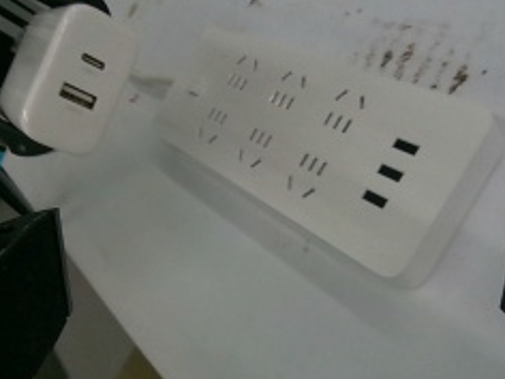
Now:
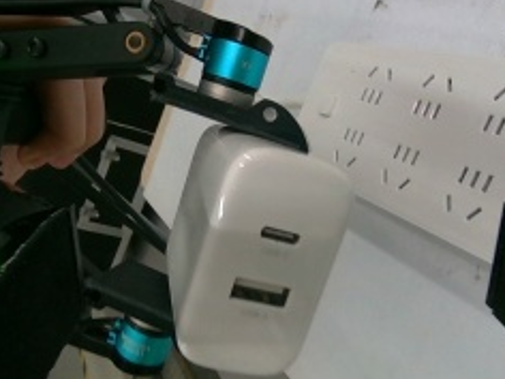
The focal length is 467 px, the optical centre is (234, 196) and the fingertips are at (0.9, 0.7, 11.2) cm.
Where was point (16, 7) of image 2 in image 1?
out of view
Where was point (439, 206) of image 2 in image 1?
[282, 185]
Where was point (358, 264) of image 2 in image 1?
[208, 234]
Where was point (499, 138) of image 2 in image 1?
[335, 132]
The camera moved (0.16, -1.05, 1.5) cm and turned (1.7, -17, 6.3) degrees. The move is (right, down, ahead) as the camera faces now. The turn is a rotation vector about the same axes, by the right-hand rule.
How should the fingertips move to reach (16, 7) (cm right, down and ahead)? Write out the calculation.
Match in image 1: out of view, so can't triangulate
Estimated depth ≈ 10.5 cm
Right of the camera = (x - centre x) * depth / focal length = (16 - 234) * 10.5 / 467 = -4.9 cm
Down from the camera = (y - centre y) * depth / focal length = (7 - 196) * 10.5 / 467 = -4.2 cm
Offset = (right, down, depth) - fingertips = (-4.9, -4.2, 10.5) - (0.9, 0.7, 11.2) = (-5.8, -4.9, -0.7) cm
Would the fingertips close on that exact spot? no
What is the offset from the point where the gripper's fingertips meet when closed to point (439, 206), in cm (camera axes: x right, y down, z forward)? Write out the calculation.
Match in image 1: (282, 185)
Lens distortion: small
Corrected for the turn = (282, 185) rotated by (-1.7, 17, -6.3) degrees = (430, 185)
Disparity in y = 185 - 206 = -21 px
Pixels from centre = 185 - 196 = -11 px
Depth = (focal length * move down - pixels from centre * move ahead) / disparity = (467 * (-1.05) - (-11) * 1.5) / (-21) = (-490.35 - (-16.5)) / (-21) = -473.85 / (-21) = 22.6 cm
Right of the camera = (x - centre x) * depth / focal length = (439 - 234) * 22.6 / 467 = 9.9 cm
Down from the camera = (y - centre y) * depth / focal length = (206 - 196) * 22.6 / 467 = 0.5 cm
Offset = (right, down, depth) - fingertips = (9.9, 0.5, 22.6) - (0.9, 0.7, 11.2) = (9.0, -0.2, 11.4) cm
Would the fingertips close on that exact spot? no
